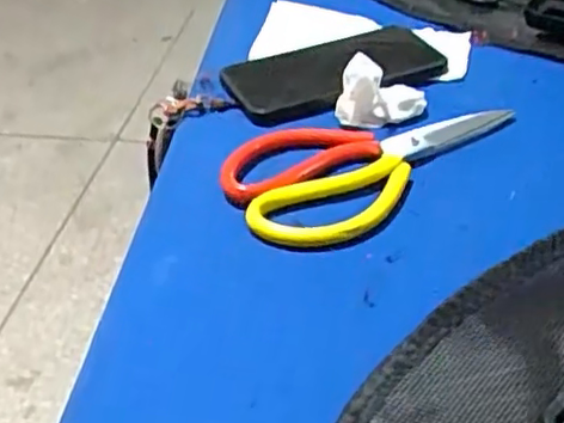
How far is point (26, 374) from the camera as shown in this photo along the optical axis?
1.318 m

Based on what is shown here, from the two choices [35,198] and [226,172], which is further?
[35,198]

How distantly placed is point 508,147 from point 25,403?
1.031 m

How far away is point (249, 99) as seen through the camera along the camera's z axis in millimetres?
547

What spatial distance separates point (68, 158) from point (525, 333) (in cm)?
173.4

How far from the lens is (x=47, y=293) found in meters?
1.504

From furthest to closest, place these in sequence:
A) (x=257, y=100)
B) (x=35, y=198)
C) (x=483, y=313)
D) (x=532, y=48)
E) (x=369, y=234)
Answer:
(x=35, y=198), (x=532, y=48), (x=257, y=100), (x=369, y=234), (x=483, y=313)

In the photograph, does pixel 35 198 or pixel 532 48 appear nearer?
pixel 532 48

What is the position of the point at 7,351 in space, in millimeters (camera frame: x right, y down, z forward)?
(-484, 251, 1386)

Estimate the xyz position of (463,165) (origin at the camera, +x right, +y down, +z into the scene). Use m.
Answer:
(0.120, -0.031, 0.485)

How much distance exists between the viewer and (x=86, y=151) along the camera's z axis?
1967 millimetres

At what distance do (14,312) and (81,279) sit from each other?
0.443ft

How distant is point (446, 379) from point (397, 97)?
0.249 meters

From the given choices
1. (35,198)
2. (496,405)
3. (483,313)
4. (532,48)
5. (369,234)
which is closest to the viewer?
(496,405)

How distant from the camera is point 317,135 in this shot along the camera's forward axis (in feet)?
1.652

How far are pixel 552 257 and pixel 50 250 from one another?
4.619ft

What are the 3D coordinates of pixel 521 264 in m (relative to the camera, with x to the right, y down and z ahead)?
(0.126, 0.028, 0.381)

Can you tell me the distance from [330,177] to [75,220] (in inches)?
53.27

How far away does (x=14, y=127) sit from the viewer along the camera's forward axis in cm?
201.6

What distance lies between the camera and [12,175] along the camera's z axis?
6.308 feet

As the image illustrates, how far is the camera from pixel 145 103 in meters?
2.153

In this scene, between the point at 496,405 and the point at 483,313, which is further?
the point at 483,313

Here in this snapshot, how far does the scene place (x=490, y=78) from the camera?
1.904 feet
